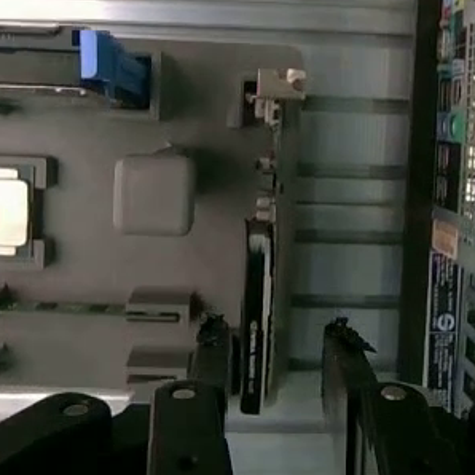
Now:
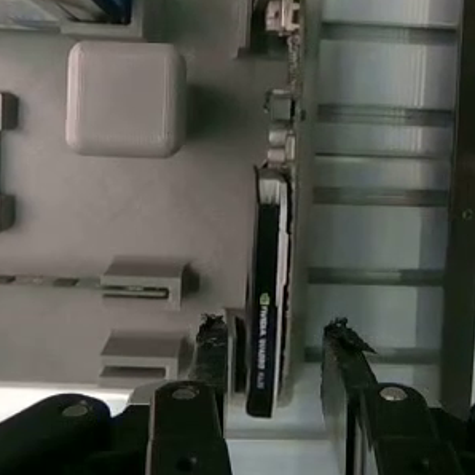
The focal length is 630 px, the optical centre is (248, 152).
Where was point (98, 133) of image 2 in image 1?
[134, 221]
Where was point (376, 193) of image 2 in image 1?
[346, 234]
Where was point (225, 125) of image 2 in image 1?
[224, 181]
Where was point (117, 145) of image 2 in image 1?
[149, 229]
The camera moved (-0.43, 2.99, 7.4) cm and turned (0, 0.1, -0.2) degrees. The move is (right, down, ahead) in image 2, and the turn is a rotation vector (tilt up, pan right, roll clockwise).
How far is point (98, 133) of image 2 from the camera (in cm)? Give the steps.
Match in image 1: (134, 221)
Lens distortion: small
Without the rotation = (134, 221) rotated by (0, -0.1, 0.2) degrees = (133, 221)
Shift in y = 221 − 133 = 88 px
Pixels from centre = 221 − 152 = 69 px
Depth = (focal length × move down − pixels from centre × move ahead) ÷ shift = (630 × 2.99 − 69 × 7.4) ÷ 88 = (1883.7 − 510.6) ÷ 88 = 1373.1 ÷ 88 = 15.6 cm
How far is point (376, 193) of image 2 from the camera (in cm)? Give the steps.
Match in image 1: (346, 234)
Lens distortion: small
Without the rotation = (346, 234) rotated by (0, -0.1, 0.2) degrees = (345, 234)
Shift in y = 234 − 193 = 41 px
Pixels from centre = 234 − 152 = 82 px
Depth = (focal length × move down − pixels from centre × move ahead) ÷ shift = (630 × 2.99 − 82 × 7.4) ÷ 41 = (1883.7 − 606.8) ÷ 41 = 1276.9 ÷ 41 = 31.1 cm
